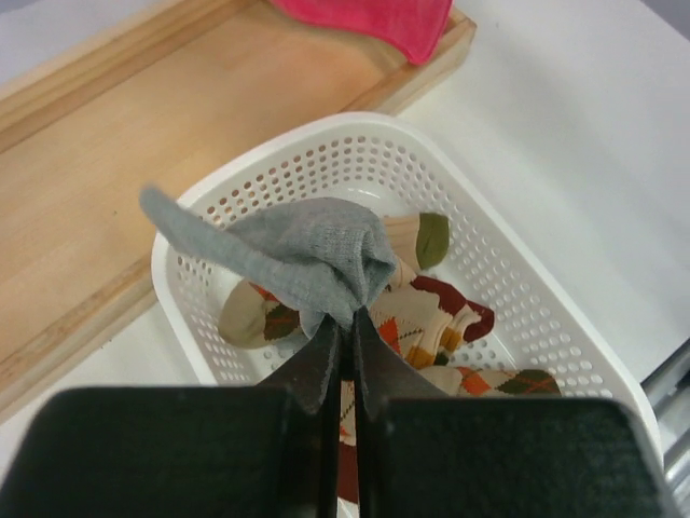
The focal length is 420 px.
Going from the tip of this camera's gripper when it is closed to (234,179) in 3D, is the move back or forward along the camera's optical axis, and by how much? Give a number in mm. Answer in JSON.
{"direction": "forward", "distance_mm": 175}

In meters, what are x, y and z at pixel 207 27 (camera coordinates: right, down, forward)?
(-0.161, -0.261, 0.468)

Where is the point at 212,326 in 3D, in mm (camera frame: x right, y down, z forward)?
(-109, 52, 332)

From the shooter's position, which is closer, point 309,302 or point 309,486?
point 309,486

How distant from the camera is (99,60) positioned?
40.7cm

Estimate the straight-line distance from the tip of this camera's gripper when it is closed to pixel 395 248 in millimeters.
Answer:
216

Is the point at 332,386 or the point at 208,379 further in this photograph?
the point at 208,379

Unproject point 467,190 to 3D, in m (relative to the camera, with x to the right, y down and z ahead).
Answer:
(0.090, -0.054, 0.327)

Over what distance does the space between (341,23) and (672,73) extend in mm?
402

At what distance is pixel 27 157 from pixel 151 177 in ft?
0.398

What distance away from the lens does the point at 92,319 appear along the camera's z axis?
0.314 m

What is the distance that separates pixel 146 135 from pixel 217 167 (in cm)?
8.2

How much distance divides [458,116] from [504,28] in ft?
0.500

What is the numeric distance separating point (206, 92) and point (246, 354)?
0.916ft

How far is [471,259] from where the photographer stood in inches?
14.24

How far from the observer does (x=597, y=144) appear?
45.8 centimetres

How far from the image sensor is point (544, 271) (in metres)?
0.307

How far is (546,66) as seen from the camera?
0.493 metres

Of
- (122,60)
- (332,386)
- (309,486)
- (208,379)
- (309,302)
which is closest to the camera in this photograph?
(309,486)

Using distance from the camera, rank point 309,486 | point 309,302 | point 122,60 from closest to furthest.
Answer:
point 309,486
point 309,302
point 122,60

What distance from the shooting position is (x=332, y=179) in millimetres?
394

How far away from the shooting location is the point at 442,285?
34.0 cm

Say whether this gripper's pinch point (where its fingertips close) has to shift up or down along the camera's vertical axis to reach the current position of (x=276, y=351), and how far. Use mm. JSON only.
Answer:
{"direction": "down", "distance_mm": 57}

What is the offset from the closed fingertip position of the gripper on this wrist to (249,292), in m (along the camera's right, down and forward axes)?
(-0.079, 0.007, 0.186)

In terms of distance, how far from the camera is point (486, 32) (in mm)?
506

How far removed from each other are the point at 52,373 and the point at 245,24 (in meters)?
0.406

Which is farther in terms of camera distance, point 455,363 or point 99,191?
point 99,191
